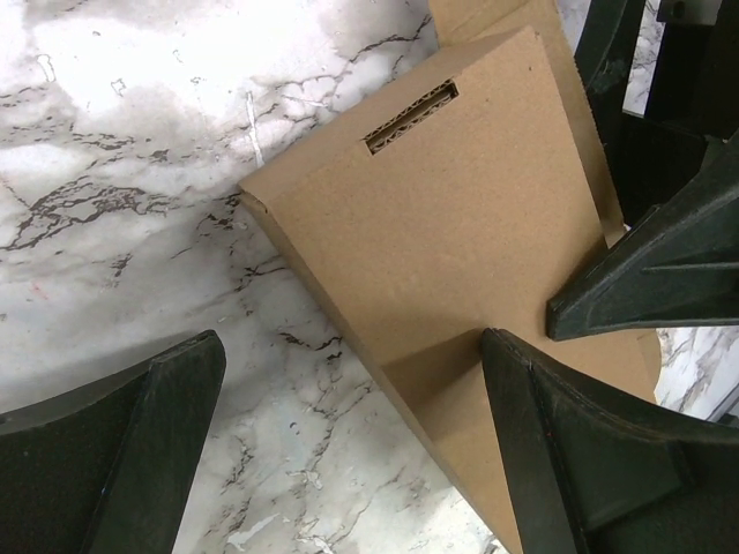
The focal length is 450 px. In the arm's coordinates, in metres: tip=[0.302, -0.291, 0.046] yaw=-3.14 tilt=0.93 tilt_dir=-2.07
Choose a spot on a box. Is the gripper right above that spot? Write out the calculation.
Box: at (463, 232)
Going straight down, the gripper lands at: (351, 339)
Offset right in the image ≈ 0.022 m
Offset up in the image ≈ 0.035 m
Image right, in the arm's axes = (cos(yaw), sin(yaw)) = (cos(-3.14), sin(-3.14)) = (-1.000, -0.002)
Image up, in the arm's axes = (-sin(yaw), cos(yaw)) = (0.002, -1.000)
Move = offset right × image right + offset up × image up = 0.022 × (-1.000, -0.002) + 0.035 × (0.002, -1.000) = (-0.022, -0.035) m
Goal = tip + move = (0.302, -0.291) + (-0.022, -0.035) = (0.280, -0.326) m
Length of the move = √((-0.022)² + (-0.035)²) = 0.041 m
Lined up (within 0.02 m)? 0.041 ≥ 0.02, so no
